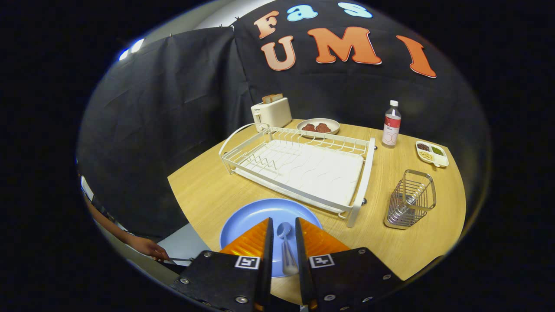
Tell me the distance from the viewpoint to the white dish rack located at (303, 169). 386 mm
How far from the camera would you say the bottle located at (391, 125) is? 344 mm
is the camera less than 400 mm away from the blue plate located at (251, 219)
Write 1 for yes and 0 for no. 1
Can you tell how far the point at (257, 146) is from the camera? 537 mm
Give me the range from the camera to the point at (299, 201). 306 mm
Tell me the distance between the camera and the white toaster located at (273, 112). 593 mm
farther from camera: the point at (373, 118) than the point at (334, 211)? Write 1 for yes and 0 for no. 1
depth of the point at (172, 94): 586 mm
